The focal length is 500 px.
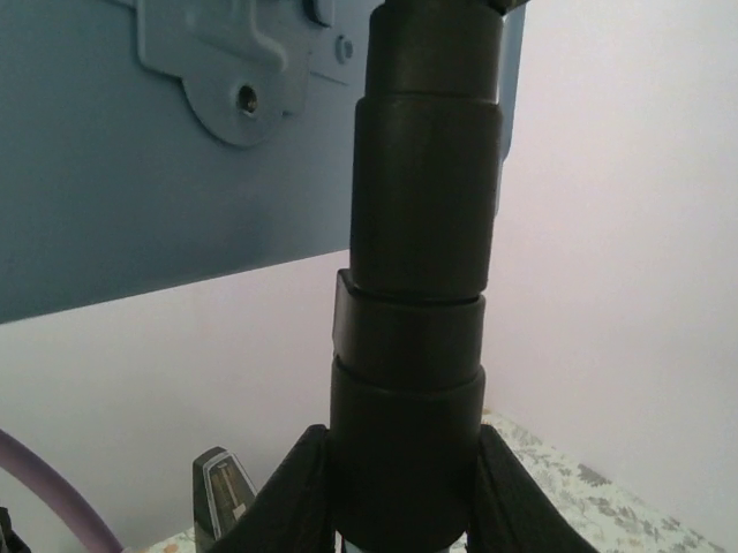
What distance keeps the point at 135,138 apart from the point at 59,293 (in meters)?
0.031

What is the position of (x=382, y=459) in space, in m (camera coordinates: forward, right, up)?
(0.082, 0.002, -0.030)

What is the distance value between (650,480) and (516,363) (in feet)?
0.888

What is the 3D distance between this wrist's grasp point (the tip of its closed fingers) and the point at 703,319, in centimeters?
54.3

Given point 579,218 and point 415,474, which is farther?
point 579,218

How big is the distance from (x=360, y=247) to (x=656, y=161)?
0.542m

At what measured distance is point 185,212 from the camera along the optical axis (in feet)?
0.339

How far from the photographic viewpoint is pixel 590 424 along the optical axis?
2.326ft

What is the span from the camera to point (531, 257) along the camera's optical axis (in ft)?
2.408

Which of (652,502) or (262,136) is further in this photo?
(652,502)

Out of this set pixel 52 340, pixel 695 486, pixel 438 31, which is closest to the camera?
pixel 438 31

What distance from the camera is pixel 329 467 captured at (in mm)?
88

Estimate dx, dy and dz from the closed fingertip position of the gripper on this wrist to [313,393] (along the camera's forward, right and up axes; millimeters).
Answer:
(802, -107, -176)

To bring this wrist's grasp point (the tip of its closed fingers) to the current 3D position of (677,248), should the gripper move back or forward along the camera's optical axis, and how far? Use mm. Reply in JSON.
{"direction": "forward", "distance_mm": 422}

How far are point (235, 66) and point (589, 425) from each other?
0.755 metres

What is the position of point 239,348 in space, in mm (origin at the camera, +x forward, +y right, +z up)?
(829, -213, -119)

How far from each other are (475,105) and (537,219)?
664 mm

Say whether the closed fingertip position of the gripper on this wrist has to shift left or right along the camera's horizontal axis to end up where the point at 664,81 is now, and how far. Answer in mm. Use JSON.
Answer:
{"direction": "right", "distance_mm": 292}

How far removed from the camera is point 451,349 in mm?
82

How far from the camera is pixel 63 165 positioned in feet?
0.280

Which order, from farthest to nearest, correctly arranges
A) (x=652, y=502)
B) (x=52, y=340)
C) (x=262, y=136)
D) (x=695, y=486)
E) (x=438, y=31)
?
(x=52, y=340) → (x=652, y=502) → (x=695, y=486) → (x=262, y=136) → (x=438, y=31)

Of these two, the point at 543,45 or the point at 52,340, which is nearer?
the point at 543,45

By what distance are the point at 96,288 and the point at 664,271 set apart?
1.924 feet

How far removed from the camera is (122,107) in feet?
0.296

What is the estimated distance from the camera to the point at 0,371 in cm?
69.9

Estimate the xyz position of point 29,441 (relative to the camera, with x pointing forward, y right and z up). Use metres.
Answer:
(0.727, -0.484, -0.237)

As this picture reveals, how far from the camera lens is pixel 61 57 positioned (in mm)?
82
